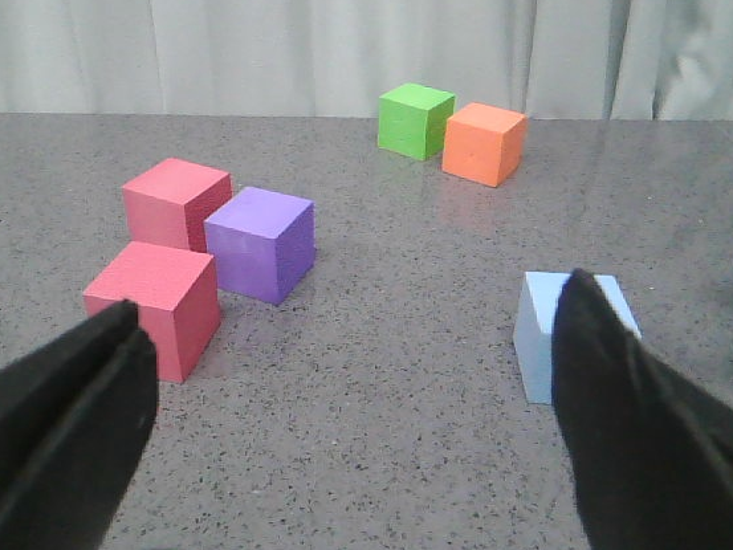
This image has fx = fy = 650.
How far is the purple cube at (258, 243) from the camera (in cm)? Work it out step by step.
Actual size: about 8.1 cm
Edge pixels: (247, 294), (270, 191)
Size in the image = sqrt((270 - 247)^2 + (294 - 191)^2) = 106 px
Distance = focal length * actual size / size in the image = 650 * 8.1 / 106 = 49.7 cm
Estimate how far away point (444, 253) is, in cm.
54.9
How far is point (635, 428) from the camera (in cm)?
8.5
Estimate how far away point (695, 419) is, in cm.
7.4
